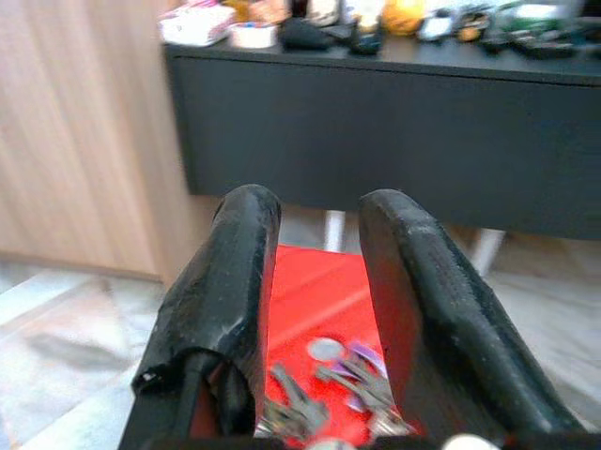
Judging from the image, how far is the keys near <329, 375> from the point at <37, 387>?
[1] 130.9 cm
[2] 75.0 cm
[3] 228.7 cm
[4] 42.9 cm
[2] 75.0 cm
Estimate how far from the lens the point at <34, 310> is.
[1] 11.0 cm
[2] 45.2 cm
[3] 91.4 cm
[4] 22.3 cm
[3] 91.4 cm
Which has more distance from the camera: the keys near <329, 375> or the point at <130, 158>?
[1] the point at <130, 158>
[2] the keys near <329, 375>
[1] the point at <130, 158>
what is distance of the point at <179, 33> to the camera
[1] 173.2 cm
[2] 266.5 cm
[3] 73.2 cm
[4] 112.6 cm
[3] 73.2 cm
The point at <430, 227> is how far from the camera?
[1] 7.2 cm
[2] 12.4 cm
[1] 7.2 cm
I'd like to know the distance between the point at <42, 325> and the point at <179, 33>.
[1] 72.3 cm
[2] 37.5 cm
[1] 72.3 cm
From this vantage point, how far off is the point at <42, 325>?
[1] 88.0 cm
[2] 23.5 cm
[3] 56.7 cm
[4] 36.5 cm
[1] 88.0 cm
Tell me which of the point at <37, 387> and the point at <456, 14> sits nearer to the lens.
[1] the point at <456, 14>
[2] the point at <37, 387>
[2] the point at <37, 387>
